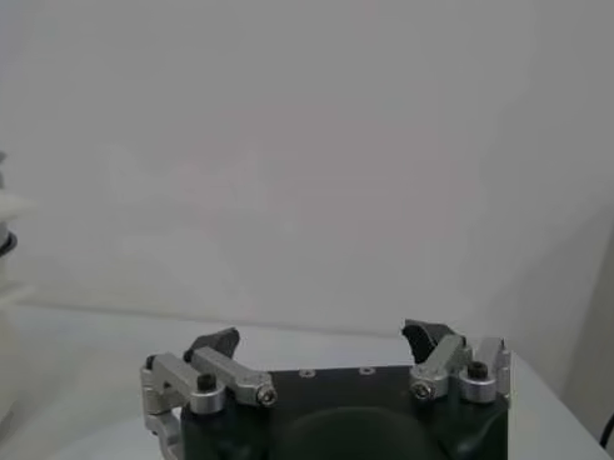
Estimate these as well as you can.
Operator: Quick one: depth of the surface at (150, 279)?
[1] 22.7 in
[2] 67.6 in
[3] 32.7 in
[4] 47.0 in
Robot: [1]
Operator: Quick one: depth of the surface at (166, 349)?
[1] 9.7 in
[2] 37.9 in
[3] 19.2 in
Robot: [3]
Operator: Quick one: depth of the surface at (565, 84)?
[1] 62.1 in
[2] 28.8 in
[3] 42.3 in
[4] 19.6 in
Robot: [4]
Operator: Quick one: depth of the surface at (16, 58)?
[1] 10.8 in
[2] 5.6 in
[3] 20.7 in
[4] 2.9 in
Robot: [3]
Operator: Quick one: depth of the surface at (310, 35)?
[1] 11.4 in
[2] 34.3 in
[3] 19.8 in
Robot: [3]
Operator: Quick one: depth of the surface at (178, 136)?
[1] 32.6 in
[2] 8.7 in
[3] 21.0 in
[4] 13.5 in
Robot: [3]
